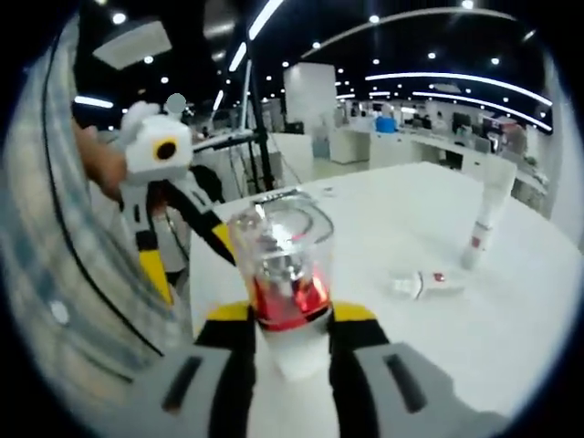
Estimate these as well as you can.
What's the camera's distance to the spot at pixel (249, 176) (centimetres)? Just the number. 174
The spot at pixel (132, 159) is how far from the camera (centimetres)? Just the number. 13
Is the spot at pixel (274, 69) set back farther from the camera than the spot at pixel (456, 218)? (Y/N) Y
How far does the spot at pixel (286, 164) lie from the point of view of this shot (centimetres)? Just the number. 202
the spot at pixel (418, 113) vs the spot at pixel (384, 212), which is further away spot at pixel (418, 113)
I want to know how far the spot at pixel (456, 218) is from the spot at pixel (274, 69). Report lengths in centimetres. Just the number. 545
